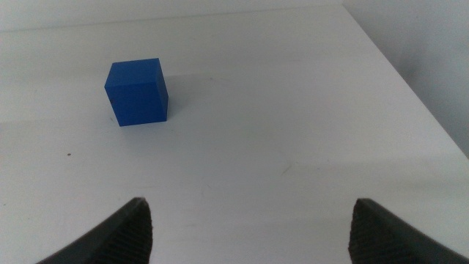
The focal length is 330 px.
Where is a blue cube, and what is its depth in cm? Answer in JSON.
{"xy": [134, 86], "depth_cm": 33.8}
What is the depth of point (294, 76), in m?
0.42
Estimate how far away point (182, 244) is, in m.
0.25
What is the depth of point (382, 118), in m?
0.35
